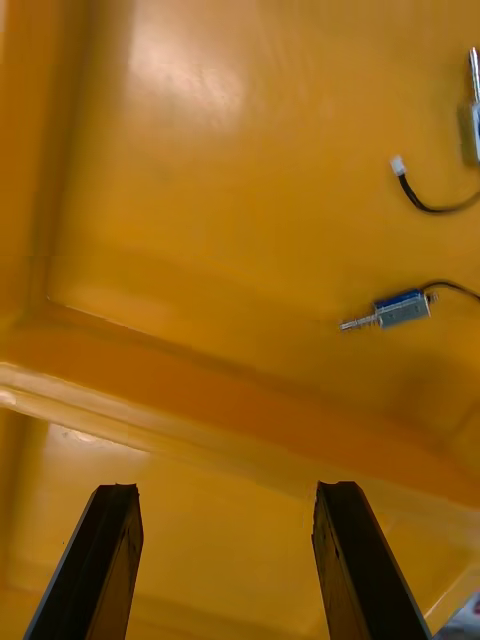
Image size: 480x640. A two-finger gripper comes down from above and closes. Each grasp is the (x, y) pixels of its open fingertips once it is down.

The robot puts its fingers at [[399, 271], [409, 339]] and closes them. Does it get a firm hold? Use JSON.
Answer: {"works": true}

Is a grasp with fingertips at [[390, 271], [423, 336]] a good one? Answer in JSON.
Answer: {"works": true}

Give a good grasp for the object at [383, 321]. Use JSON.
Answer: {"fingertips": [[391, 280], [404, 333]]}

